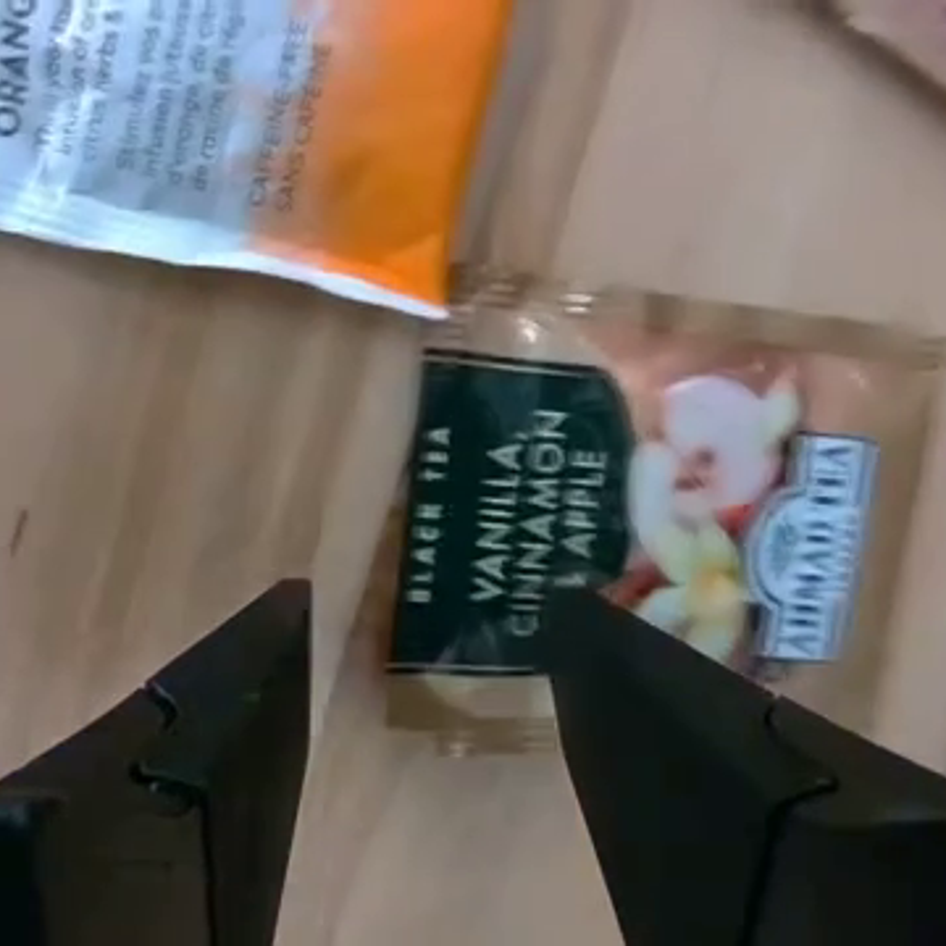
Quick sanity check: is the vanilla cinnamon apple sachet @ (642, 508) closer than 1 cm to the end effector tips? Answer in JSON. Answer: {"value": false}
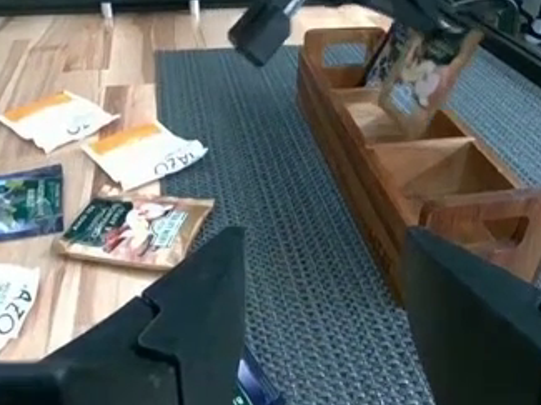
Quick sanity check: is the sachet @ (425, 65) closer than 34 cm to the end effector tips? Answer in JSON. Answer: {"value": true}
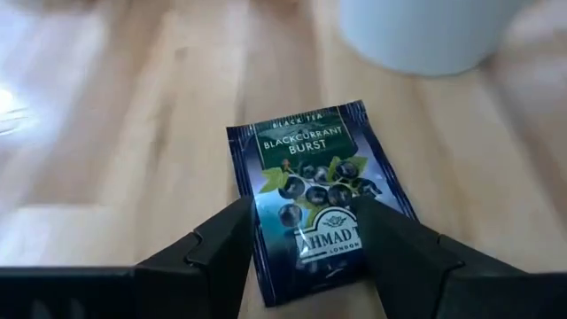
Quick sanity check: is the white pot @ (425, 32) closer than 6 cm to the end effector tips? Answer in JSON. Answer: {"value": false}
